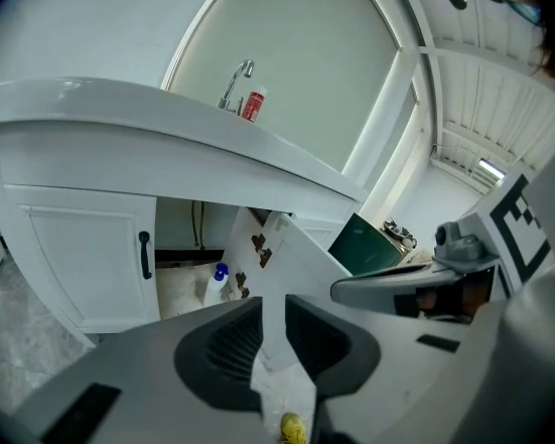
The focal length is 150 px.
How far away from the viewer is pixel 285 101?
803 mm

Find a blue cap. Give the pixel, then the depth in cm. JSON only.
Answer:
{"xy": [222, 269], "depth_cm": 44.4}

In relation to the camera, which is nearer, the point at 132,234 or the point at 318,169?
the point at 132,234

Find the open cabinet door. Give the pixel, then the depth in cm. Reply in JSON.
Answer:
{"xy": [274, 250], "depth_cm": 38.9}

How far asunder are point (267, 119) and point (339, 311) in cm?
100.7

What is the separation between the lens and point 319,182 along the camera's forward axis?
1.154 feet

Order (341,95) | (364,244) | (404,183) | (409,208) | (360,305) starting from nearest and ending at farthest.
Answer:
(360,305)
(364,244)
(341,95)
(404,183)
(409,208)

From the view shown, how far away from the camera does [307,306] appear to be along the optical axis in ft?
0.266

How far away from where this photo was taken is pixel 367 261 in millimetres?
784

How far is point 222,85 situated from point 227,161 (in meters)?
0.696

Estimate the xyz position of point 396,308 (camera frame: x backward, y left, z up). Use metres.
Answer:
(-0.086, -0.087, -0.063)

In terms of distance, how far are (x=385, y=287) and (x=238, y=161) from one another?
0.248 m

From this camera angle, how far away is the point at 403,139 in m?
1.832

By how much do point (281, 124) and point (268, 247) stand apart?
852mm

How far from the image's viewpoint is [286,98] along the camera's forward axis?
793 mm

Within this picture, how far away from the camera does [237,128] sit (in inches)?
7.23

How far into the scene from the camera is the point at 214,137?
0.175m

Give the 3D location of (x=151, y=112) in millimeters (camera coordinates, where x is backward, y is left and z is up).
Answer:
(-116, 138, 122)

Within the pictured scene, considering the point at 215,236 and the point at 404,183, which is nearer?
the point at 215,236
